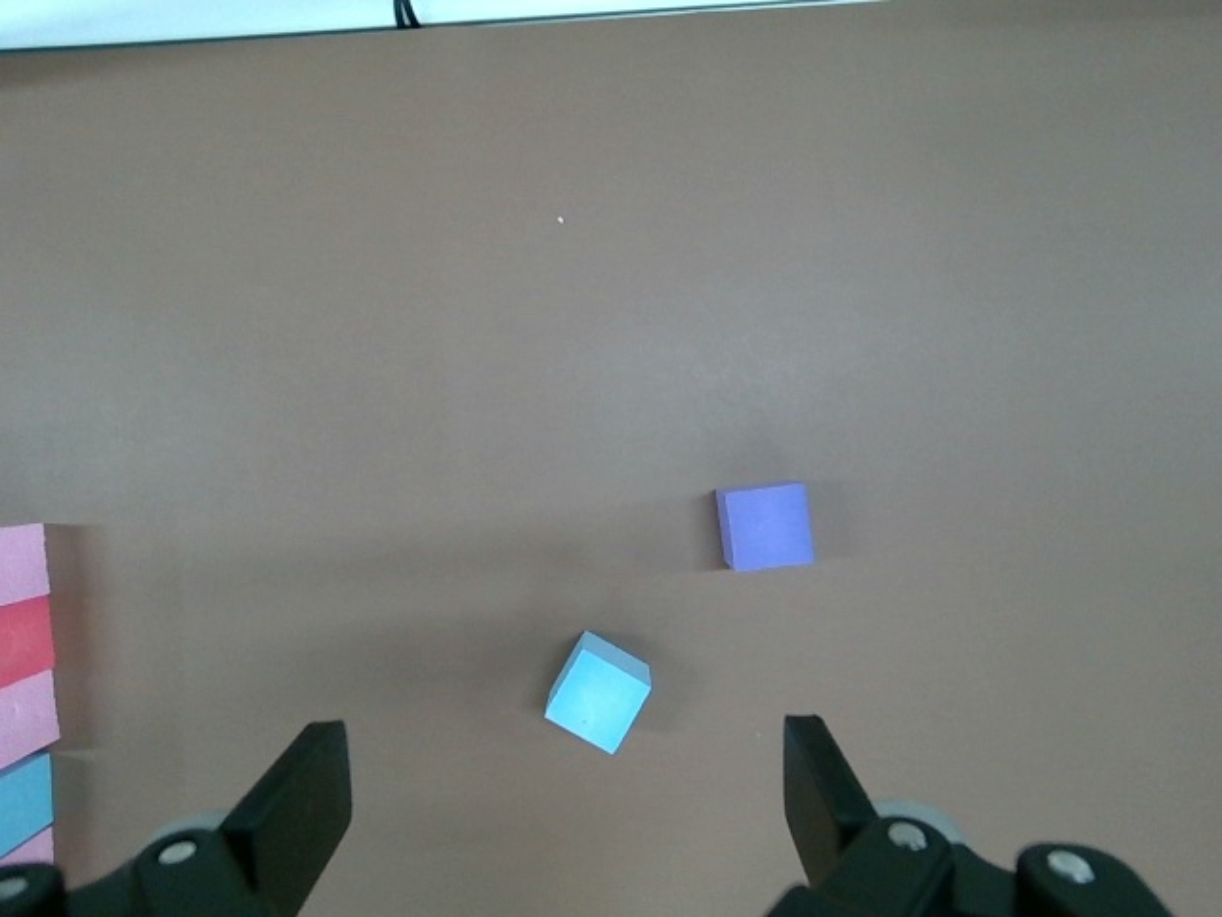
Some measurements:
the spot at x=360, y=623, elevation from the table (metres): 0.00
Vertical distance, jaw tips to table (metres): 0.44
